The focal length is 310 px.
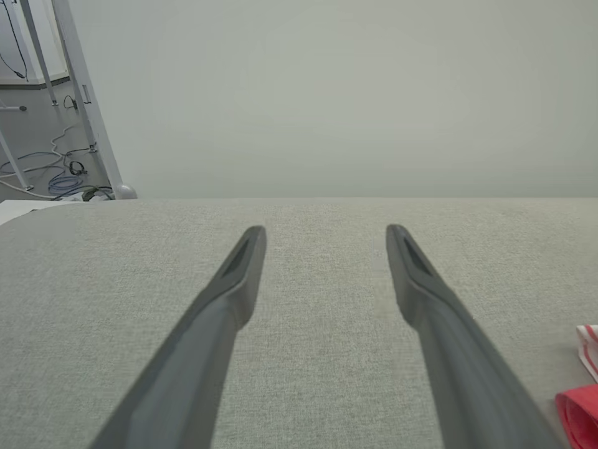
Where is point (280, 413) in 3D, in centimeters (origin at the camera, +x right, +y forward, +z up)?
(-1.2, 20.1, -12.4)

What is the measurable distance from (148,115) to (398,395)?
0.634m

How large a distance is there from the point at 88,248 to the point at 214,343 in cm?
34.0

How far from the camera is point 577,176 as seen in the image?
2.090 ft

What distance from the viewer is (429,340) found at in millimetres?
72

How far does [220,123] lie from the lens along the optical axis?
0.605 meters

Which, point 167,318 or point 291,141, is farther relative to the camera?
point 291,141

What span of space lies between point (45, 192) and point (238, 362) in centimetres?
137.8

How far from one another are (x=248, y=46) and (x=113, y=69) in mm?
258

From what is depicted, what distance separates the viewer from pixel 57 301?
0.274 metres

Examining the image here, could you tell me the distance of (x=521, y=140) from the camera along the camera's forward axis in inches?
23.40

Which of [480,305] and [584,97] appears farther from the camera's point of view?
[584,97]

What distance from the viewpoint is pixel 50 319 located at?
258 millimetres

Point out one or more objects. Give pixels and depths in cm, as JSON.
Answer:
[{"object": "grey floor", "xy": [21, 135], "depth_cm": 171.5}, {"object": "plain pale partition wall", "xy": [352, 93], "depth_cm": 55.8}]

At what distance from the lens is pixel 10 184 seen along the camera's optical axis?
1.221 m

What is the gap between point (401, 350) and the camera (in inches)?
9.24

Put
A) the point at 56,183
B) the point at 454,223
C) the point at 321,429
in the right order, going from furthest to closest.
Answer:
the point at 56,183
the point at 454,223
the point at 321,429

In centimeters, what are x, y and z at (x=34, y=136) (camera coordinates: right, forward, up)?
(-149.0, 170.0, 49.3)
